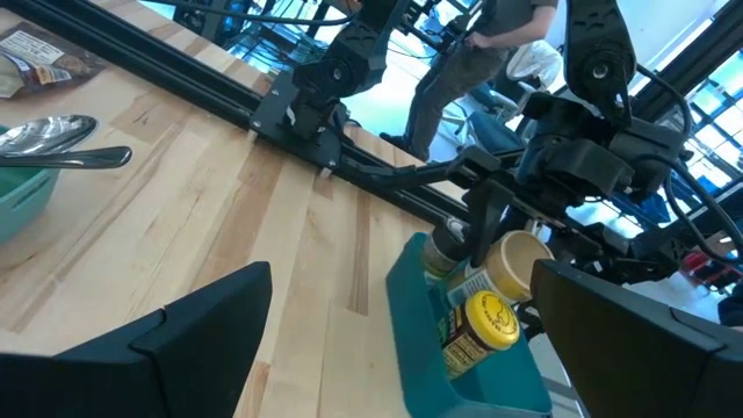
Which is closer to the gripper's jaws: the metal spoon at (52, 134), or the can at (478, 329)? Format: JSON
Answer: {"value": "can"}
